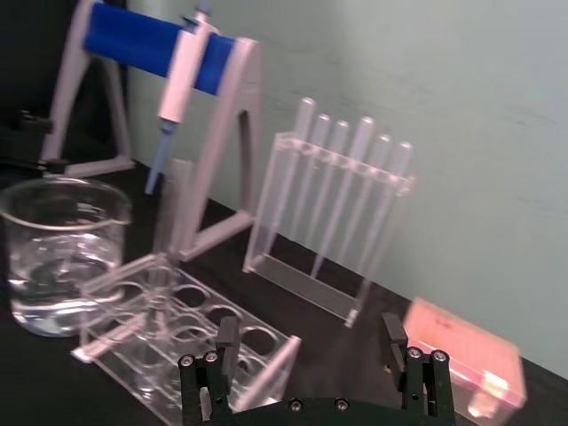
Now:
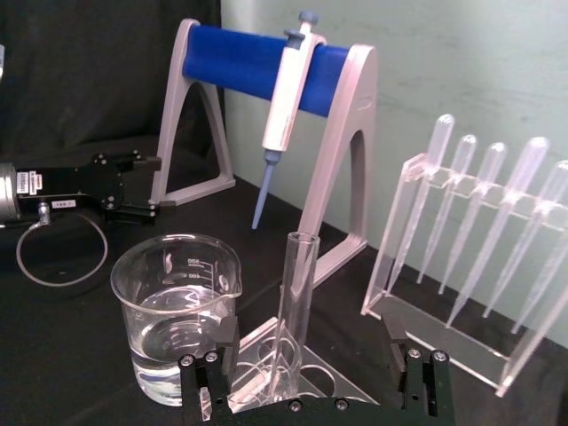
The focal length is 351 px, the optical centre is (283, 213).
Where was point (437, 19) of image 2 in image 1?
[322, 39]
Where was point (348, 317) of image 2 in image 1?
[231, 273]
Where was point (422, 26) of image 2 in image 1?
[310, 43]
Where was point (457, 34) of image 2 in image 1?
[337, 53]
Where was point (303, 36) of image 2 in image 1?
[196, 22]
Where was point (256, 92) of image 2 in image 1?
[155, 71]
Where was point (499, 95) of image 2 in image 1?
[367, 107]
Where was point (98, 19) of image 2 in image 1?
out of view
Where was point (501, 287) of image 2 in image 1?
[348, 237]
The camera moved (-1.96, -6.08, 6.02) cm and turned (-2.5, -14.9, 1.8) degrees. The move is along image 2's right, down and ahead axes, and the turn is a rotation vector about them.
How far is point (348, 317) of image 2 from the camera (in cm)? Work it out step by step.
Same point in image 1: (231, 273)
Lens distortion: small
Corrected for the turn = (231, 273) rotated by (2.5, 14.9, -1.8) degrees = (325, 257)
Shift in y = 257 - 317 = -60 px
Pixels from centre = 257 - 213 = 44 px
Depth = (focal length * move down - pixels from centre * move ahead) / shift = (351 * (-6.08) - 44 * 6.02) / (-60) = (-2134.08 - 264.88) / (-60) = -2398.96 / (-60) = 40.0 cm
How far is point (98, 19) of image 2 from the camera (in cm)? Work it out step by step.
Same point in image 1: out of view, so can't triangulate
Depth: about 67.7 cm
